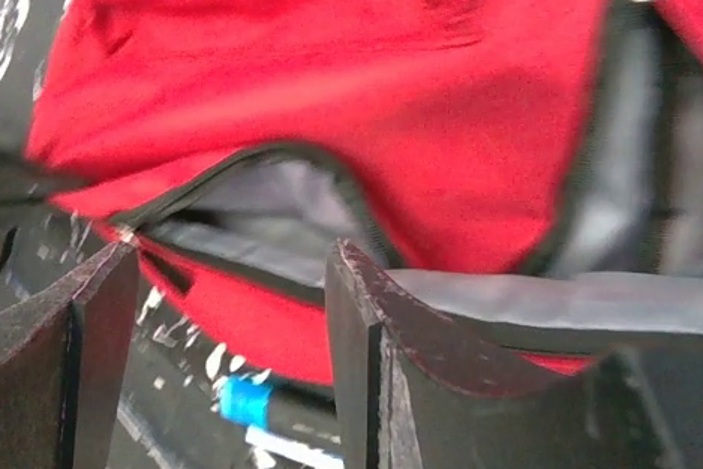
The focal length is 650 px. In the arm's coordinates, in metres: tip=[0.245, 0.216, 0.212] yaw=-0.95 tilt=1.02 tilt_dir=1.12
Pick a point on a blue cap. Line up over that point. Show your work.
Blue cap: at (245, 396)
Where the gripper would land: (470, 208)
Offset right in the image ~ -0.145 m
Offset up in the image ~ -0.121 m
Image right, in the arm's axes = (cos(yaw), sin(yaw)) = (cos(-0.95), sin(-0.95)) = (0.582, -0.813)
Image up, in the arm's axes = (-sin(yaw), cos(yaw)) = (0.813, 0.582)
Move = offset right * image right + offset up * image up = -0.145 * (0.582, -0.813) + (-0.121) * (0.813, 0.582) = (-0.183, 0.047) m
Target = tip + move = (0.245, 0.216) + (-0.183, 0.047) = (0.062, 0.263) m
Length of the move = sqrt((-0.183)**2 + 0.047**2) = 0.189 m
Already lined up (within 0.02 m)? 0.189 >= 0.02, so no
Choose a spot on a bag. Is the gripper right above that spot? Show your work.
Bag: at (457, 39)
Where the gripper would land: (470, 208)
Offset right in the image ~ 0.008 m
Offset up in the image ~ 0.066 m
Image right, in the arm's axes = (cos(yaw), sin(yaw)) = (cos(-0.95), sin(-0.95)) = (0.582, -0.813)
Image up, in the arm's axes = (-sin(yaw), cos(yaw)) = (0.813, 0.582)
Move = offset right * image right + offset up * image up = 0.008 * (0.582, -0.813) + 0.066 * (0.813, 0.582) = (0.058, 0.032) m
Target = tip + move = (0.245, 0.216) + (0.058, 0.032) = (0.303, 0.248) m
Length of the move = sqrt(0.058**2 + 0.032**2) = 0.066 m
Lined up (within 0.02 m)? 0.066 >= 0.02, so no
